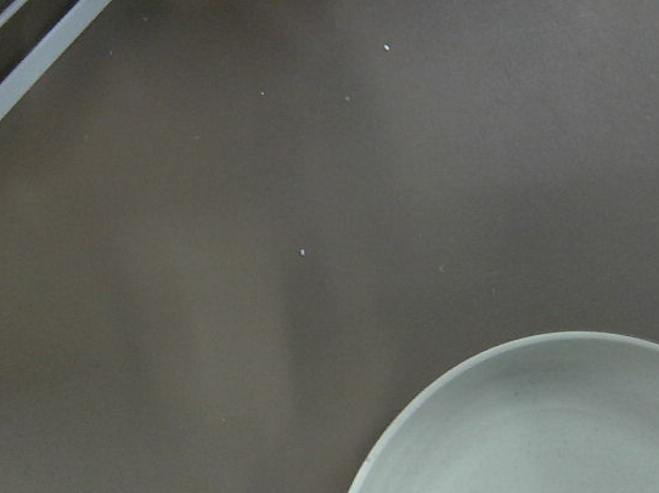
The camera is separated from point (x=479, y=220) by 9.5 in.
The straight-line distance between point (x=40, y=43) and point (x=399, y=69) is 6.2 in.
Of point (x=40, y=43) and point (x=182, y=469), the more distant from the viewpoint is point (x=40, y=43).
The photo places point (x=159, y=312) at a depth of 8.5 in.
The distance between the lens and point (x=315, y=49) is 10.0 in.
